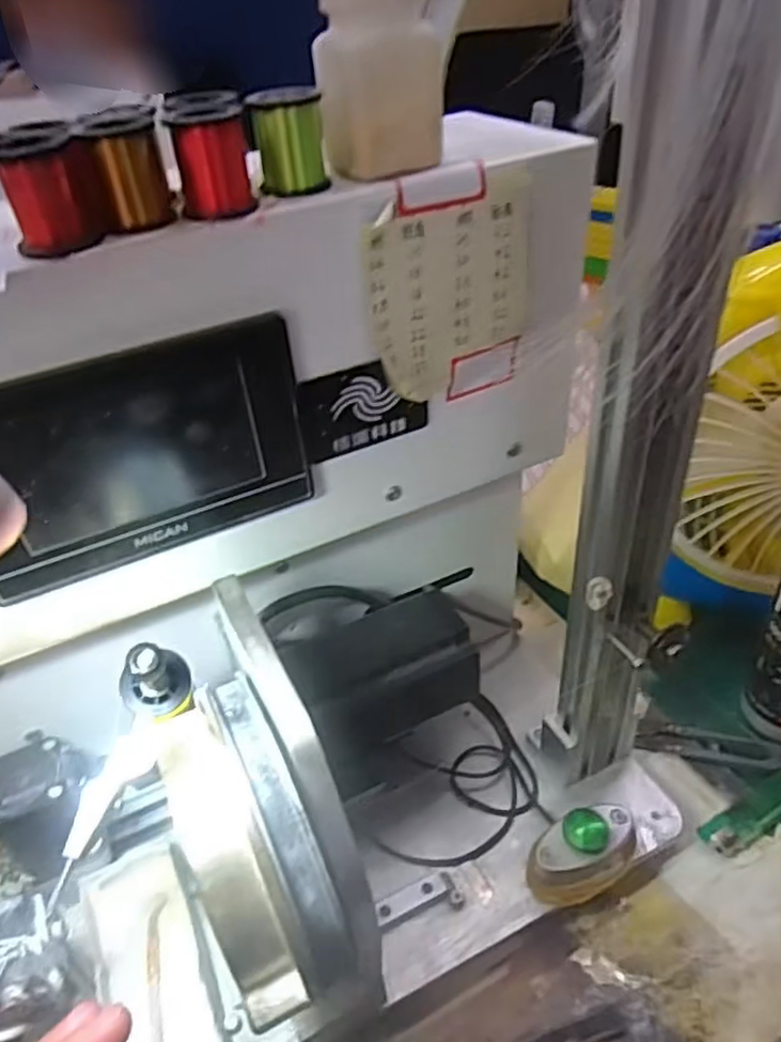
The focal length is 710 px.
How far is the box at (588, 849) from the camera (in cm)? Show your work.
Opposite edges: (528, 855), (635, 855)
True size ≈ 5.7 cm
Apparent size = 635 − 528 = 107 px
Distance from the camera = focal length × true size / apparent size = 710 × 5.7 / 107 = 37.8 cm
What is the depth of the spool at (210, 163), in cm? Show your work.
Opposite edges: (199, 92), (219, 221)
True size ≈ 4.4 cm
Apparent size = √((219 − 199)² + (221 − 92)²) = 131 px
Distance from the camera = focal length × true size / apparent size = 710 × 4.4 / 131 = 23.8 cm
